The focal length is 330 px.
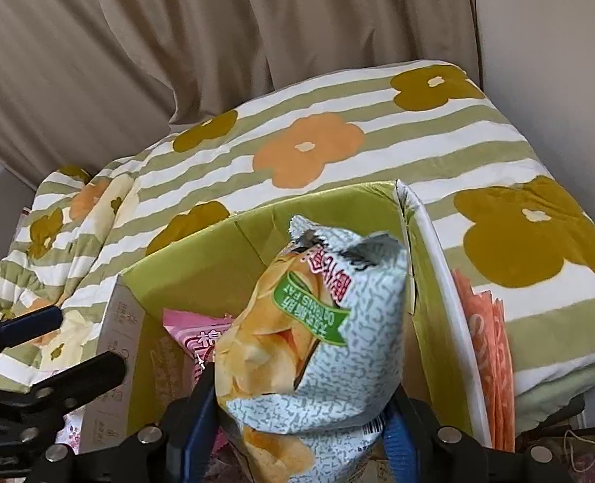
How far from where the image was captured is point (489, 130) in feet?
2.024

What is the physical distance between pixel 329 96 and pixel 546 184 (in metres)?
0.659

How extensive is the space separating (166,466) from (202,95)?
4.411ft

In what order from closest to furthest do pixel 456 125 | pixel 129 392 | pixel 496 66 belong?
pixel 129 392
pixel 456 125
pixel 496 66

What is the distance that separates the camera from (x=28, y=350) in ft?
2.353

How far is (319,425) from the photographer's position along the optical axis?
80 mm

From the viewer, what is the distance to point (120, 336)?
0.241 meters

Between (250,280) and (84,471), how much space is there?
224 mm

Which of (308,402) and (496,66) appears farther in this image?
(496,66)

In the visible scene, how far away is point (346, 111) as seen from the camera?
857mm

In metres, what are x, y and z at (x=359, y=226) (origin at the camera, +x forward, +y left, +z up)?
(0.236, -0.045, 0.011)

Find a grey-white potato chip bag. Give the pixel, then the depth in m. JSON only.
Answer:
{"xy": [322, 350], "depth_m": 0.081}

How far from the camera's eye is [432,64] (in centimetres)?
89.5

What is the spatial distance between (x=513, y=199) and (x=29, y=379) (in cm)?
126.5

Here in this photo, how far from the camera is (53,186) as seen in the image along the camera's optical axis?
1139 millimetres

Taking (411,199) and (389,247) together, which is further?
(411,199)

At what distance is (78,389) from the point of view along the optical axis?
10.9 centimetres

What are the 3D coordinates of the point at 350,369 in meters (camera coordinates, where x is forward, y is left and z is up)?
(0.079, -0.014, -0.033)
